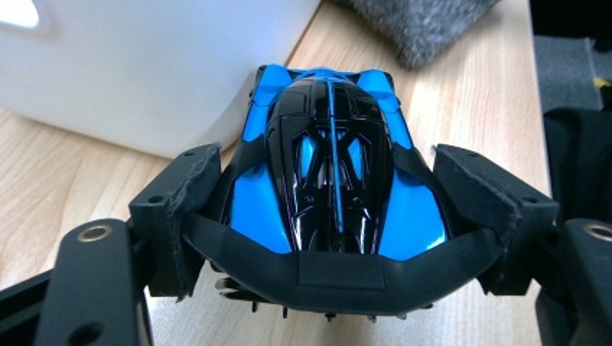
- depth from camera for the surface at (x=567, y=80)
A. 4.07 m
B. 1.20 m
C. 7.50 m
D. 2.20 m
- B
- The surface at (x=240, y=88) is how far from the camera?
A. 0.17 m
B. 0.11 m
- A
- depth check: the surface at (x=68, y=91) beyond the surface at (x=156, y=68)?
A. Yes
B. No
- A
